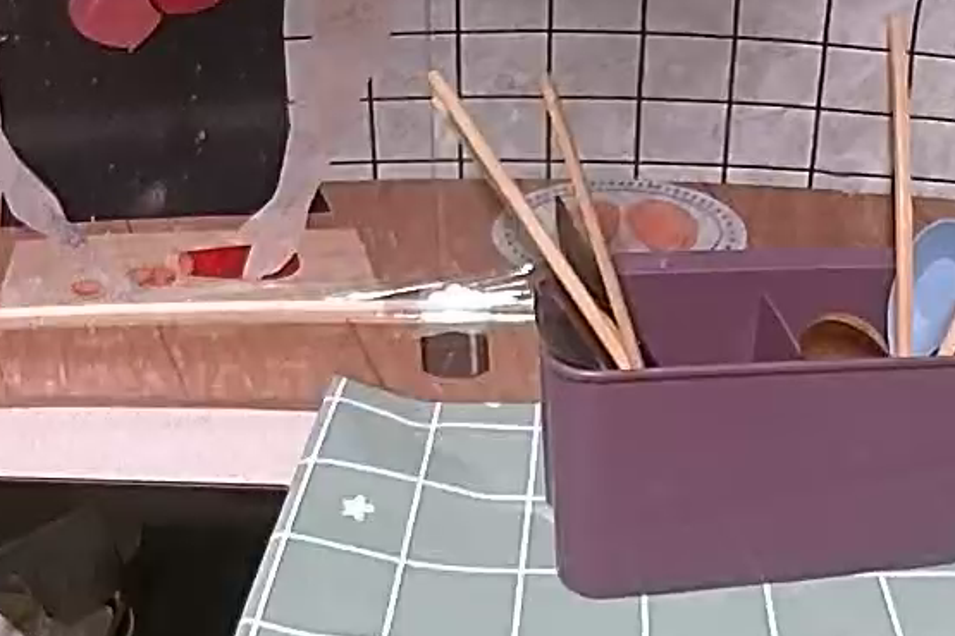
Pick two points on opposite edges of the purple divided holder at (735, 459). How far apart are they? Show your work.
Actual size ≈ 13.6 cm
Edges: (781, 250), (801, 578)
Size in the image = sqrt((801 - 781)^2 + (578 - 250)^2) = 329 px
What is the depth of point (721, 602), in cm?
41.9
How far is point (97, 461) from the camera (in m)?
0.479
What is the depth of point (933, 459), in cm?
40.6
